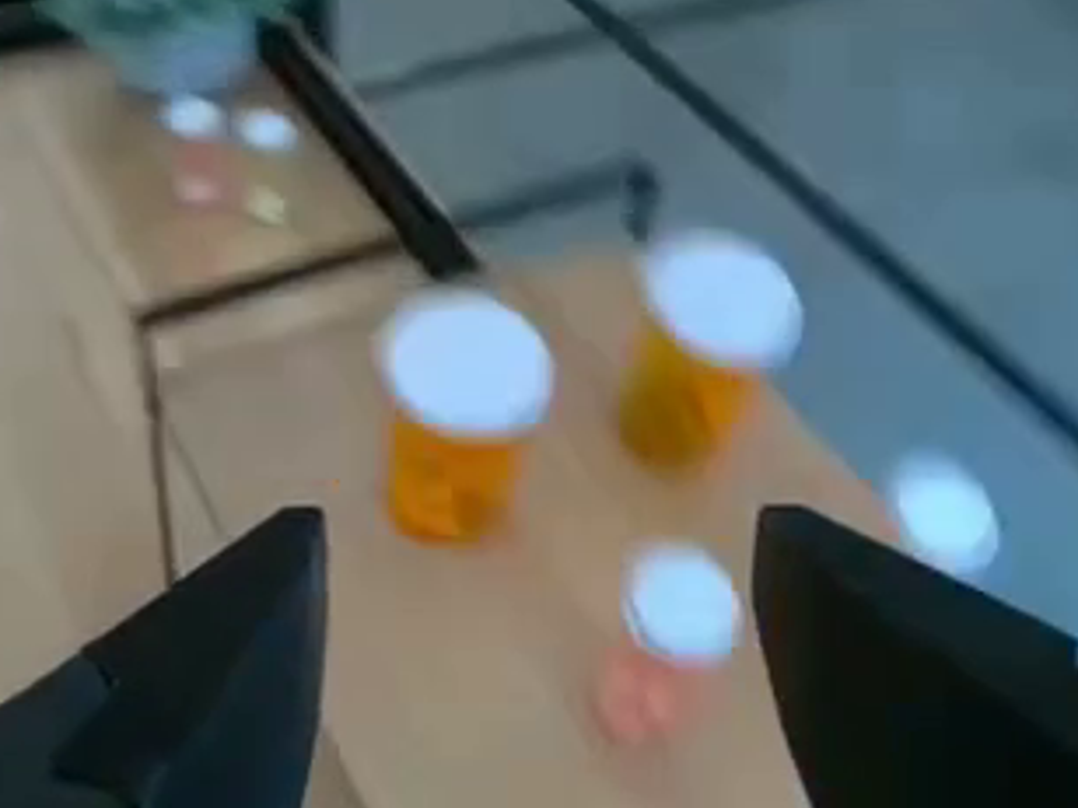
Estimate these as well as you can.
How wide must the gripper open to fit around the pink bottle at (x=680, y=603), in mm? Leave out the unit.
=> 23
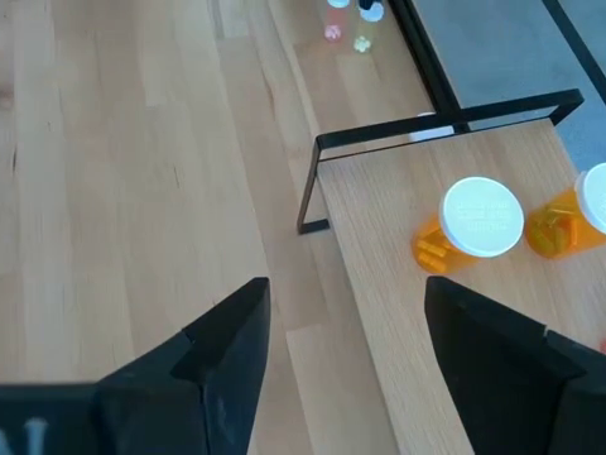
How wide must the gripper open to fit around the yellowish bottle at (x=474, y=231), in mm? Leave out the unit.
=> 41
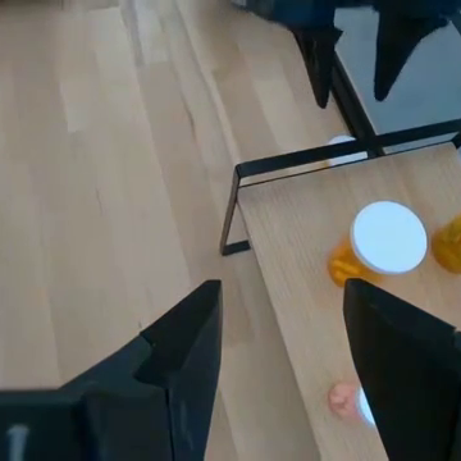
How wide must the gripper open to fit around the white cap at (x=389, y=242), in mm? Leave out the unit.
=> 46
